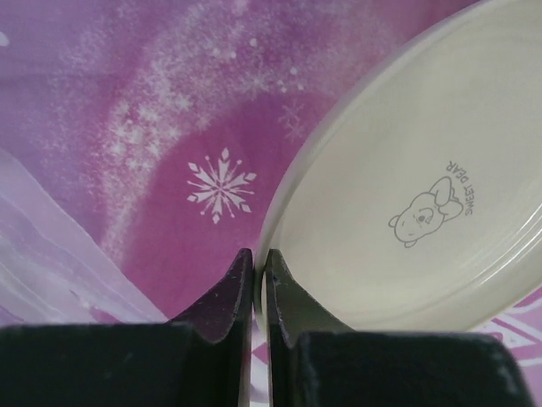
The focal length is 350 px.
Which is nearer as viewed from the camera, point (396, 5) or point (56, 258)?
point (396, 5)

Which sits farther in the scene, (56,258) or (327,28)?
(56,258)

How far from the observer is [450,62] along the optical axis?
13.0 centimetres

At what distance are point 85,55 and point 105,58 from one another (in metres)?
0.011

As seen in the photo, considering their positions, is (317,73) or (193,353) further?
(317,73)

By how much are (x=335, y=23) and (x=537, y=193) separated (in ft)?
0.431

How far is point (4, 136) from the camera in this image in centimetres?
19.3

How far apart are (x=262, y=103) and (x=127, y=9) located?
0.078 m

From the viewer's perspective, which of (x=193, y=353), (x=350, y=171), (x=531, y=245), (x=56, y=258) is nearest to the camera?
(x=193, y=353)

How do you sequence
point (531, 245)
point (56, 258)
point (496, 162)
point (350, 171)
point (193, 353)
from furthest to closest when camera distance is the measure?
point (56, 258) > point (531, 245) > point (496, 162) > point (350, 171) > point (193, 353)

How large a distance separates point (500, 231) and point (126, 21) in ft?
0.725

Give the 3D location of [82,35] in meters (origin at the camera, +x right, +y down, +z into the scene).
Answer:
(-0.094, -0.084, 0.172)

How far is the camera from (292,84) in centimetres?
17.6

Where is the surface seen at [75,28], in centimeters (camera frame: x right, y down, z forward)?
(-9.7, -8.7, 17.1)

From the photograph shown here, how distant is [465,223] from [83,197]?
216 millimetres

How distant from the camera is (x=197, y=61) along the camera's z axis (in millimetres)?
174

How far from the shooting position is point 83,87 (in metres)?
0.181

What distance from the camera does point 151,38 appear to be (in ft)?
0.561

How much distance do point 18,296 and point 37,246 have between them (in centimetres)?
4.8

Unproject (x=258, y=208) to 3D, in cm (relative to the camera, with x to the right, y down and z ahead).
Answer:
(-0.8, 0.3, 20.4)

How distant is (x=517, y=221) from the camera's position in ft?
0.604

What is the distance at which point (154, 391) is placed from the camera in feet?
0.100

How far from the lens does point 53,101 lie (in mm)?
184
